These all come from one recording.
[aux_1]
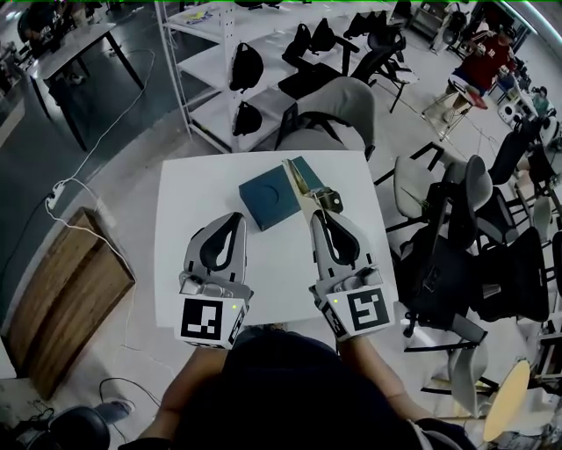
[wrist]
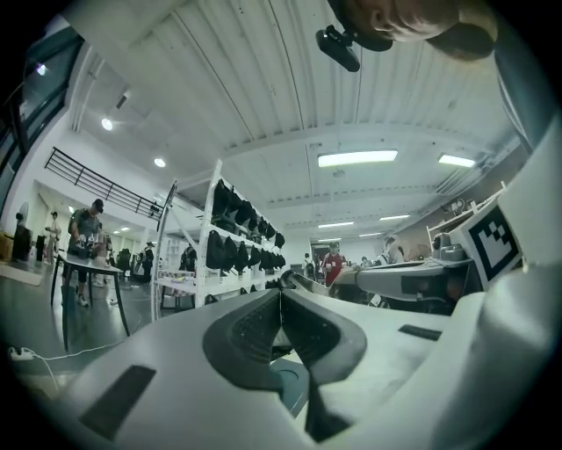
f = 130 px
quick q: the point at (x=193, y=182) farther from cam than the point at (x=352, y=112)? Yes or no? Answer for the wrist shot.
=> no
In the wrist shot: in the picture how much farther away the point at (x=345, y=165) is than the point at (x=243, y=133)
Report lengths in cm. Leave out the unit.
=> 62
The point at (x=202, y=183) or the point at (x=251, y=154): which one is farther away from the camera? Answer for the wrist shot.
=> point at (x=251, y=154)
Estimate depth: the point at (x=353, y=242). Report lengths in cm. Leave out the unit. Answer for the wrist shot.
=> 488
